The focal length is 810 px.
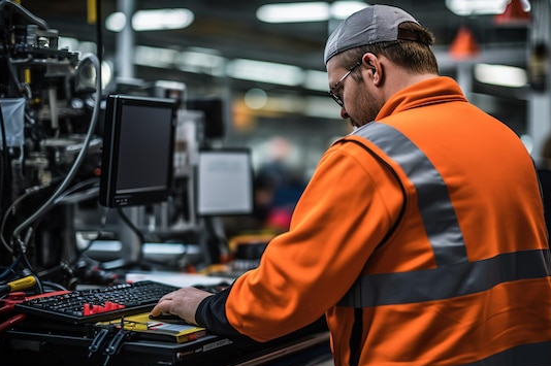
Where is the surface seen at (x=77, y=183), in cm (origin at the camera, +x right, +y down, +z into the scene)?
(-64, 0, 262)

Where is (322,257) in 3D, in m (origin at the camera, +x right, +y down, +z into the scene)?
(0.08, 0.13, 1.42)

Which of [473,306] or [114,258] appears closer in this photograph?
[473,306]

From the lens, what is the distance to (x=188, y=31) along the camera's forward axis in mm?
9894

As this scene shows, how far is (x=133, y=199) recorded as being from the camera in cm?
233

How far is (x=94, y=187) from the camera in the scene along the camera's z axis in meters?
2.71

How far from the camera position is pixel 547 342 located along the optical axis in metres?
1.60

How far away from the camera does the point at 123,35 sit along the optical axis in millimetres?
6040

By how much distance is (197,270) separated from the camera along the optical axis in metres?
2.99

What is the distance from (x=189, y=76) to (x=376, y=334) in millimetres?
8765

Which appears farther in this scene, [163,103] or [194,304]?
[163,103]

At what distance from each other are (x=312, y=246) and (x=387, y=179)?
18cm

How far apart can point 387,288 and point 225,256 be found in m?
1.89

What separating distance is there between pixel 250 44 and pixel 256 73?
3.10 feet

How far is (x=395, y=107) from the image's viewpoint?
1.58 metres

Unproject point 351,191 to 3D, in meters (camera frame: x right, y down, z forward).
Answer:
(0.13, 0.01, 1.42)

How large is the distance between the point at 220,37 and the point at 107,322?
9.04 m

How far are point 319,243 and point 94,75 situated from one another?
132cm

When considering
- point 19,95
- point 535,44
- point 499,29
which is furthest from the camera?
point 499,29

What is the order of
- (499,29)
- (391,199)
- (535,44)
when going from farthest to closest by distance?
1. (499,29)
2. (535,44)
3. (391,199)

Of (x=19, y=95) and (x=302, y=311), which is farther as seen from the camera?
(x=19, y=95)

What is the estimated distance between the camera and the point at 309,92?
13.4 meters

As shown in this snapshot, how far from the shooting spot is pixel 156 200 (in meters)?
2.48
